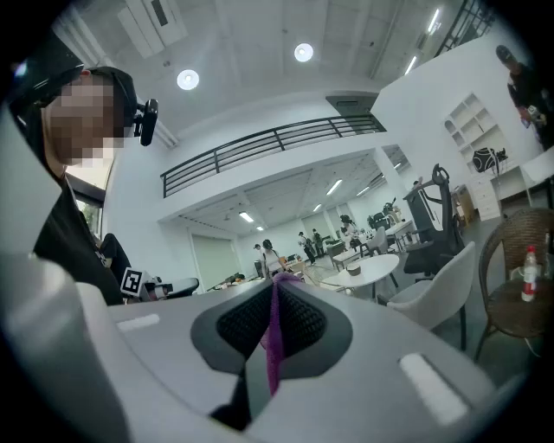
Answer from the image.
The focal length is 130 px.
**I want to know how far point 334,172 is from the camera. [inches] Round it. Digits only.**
156

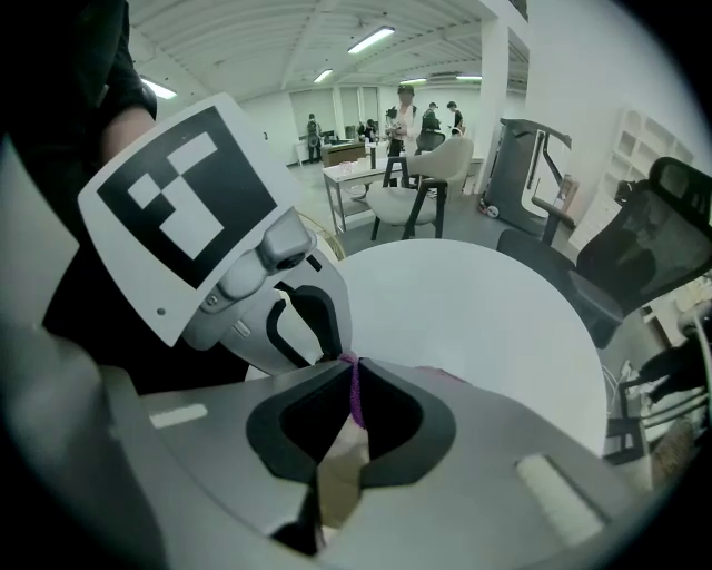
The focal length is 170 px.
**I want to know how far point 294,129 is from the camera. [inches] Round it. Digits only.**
152

